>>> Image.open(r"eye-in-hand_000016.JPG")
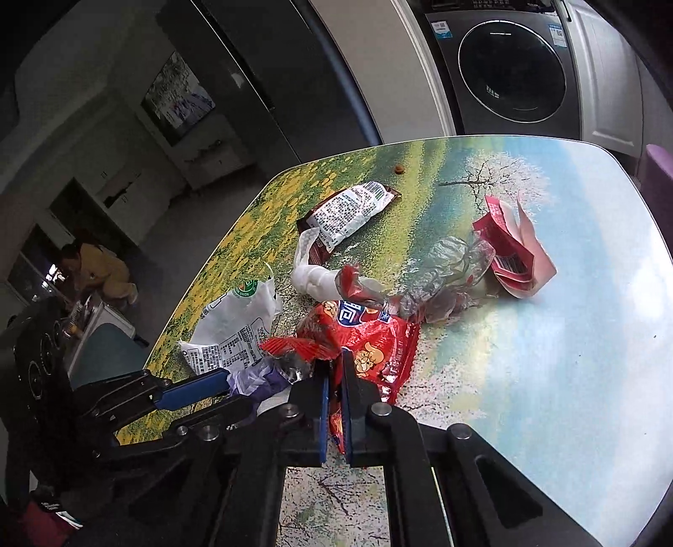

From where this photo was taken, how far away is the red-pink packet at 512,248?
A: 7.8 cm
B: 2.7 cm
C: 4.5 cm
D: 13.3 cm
D
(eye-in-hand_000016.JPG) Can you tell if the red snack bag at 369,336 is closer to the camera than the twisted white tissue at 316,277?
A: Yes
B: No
A
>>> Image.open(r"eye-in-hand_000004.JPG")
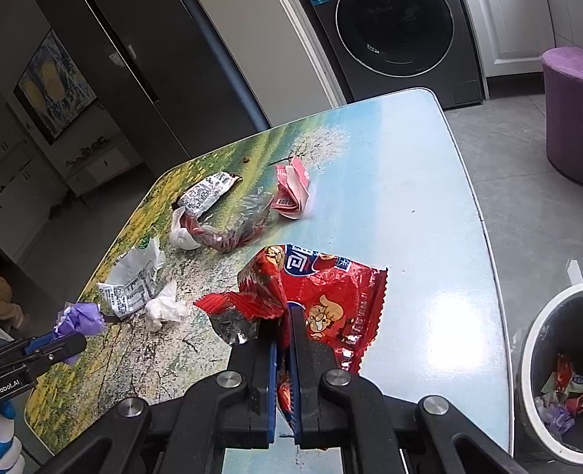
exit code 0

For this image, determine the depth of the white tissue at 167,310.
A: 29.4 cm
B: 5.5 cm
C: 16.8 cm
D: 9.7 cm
A
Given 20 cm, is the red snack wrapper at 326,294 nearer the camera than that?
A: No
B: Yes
B
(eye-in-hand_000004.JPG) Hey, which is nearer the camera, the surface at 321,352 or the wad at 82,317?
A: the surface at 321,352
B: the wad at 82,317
A
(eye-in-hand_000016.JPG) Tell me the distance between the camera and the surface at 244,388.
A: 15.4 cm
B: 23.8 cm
A
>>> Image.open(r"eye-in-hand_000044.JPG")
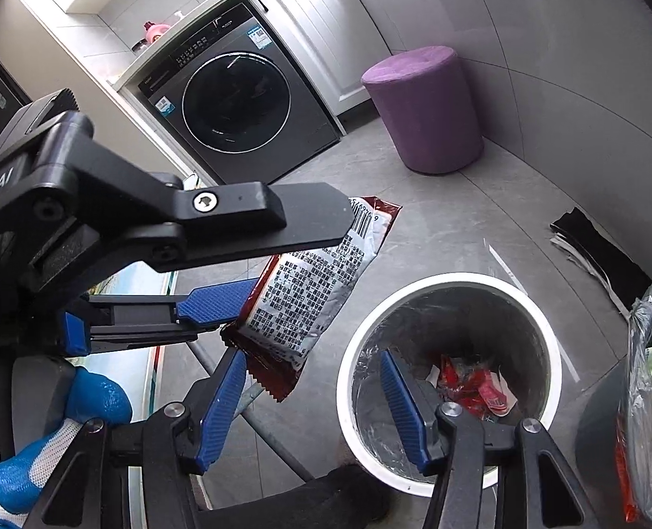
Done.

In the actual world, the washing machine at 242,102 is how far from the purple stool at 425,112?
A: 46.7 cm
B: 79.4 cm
B
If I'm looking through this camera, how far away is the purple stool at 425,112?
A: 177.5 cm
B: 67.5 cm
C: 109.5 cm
B
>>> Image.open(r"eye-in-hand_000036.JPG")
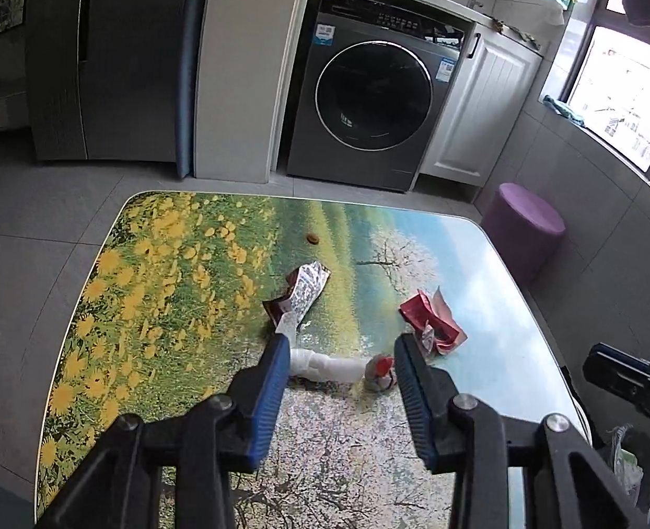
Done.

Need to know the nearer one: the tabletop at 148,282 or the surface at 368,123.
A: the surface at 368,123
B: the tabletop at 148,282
B
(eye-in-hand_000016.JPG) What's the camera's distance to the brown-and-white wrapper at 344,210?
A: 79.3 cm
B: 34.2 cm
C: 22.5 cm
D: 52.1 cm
C
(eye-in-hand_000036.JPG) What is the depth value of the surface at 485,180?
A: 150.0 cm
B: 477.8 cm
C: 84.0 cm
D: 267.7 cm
A
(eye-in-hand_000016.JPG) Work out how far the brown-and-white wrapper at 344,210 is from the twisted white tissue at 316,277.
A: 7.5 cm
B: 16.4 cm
A
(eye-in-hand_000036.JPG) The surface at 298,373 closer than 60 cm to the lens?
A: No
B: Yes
B
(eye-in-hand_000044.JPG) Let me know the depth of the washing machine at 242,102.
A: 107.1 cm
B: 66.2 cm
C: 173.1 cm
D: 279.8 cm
A
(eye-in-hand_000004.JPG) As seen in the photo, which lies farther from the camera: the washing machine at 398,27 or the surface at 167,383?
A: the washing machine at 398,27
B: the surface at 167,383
A
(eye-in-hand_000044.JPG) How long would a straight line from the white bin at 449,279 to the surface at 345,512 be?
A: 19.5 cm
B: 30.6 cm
B
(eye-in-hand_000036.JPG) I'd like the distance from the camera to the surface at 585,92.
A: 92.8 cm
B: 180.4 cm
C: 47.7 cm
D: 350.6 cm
A
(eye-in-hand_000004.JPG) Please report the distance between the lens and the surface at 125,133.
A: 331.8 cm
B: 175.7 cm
B
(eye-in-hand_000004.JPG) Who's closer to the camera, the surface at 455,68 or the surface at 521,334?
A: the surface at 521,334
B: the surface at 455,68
A
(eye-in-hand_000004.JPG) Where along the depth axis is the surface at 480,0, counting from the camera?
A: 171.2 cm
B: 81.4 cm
B
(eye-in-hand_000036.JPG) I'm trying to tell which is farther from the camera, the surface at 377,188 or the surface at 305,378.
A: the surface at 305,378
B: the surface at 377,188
B
